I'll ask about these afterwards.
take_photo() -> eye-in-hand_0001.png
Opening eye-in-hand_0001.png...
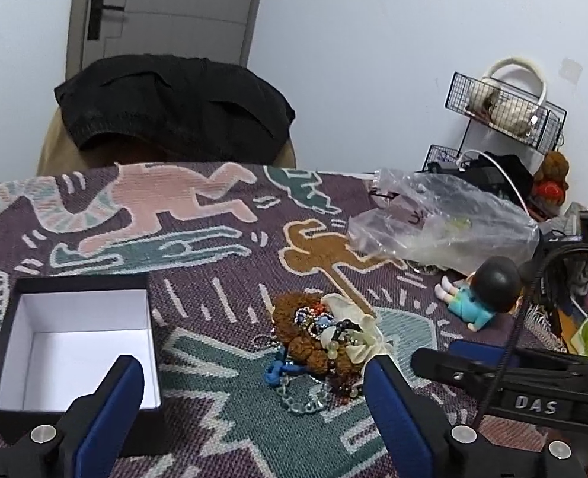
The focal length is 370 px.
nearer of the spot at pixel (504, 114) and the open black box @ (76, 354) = the open black box @ (76, 354)
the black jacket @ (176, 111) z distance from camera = 64.7 centimetres
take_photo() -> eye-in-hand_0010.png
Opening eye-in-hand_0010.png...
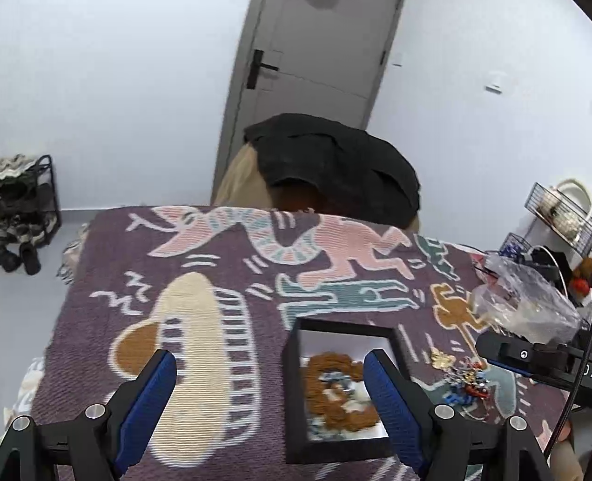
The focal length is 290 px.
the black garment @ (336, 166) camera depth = 67.6 centimetres
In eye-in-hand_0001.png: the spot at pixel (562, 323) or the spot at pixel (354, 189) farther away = the spot at pixel (354, 189)
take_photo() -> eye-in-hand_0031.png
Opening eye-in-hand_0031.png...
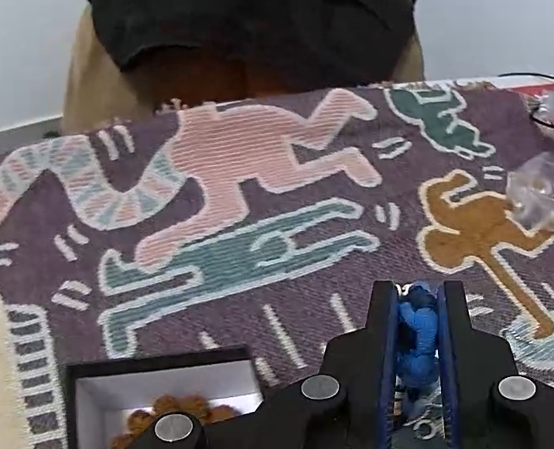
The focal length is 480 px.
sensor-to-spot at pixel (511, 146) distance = 47.7 centimetres
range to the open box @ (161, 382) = 24.5 centimetres
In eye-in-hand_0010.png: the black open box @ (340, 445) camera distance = 15.3 centimetres
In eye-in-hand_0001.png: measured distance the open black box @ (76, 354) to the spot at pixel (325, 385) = 19.5 centimetres
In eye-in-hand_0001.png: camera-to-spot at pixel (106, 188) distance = 41.9 centimetres
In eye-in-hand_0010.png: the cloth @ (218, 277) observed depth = 34.1 centimetres
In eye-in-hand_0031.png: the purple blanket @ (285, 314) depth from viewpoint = 32.4 centimetres
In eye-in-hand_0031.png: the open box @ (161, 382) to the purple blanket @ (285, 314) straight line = 10.9 centimetres
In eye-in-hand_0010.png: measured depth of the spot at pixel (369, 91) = 160.4 centimetres
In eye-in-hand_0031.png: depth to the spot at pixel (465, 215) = 39.6 centimetres
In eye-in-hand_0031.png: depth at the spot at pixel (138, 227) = 37.7 centimetres
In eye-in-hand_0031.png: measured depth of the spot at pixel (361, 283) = 34.5 centimetres
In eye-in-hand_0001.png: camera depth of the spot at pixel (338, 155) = 130.3 centimetres
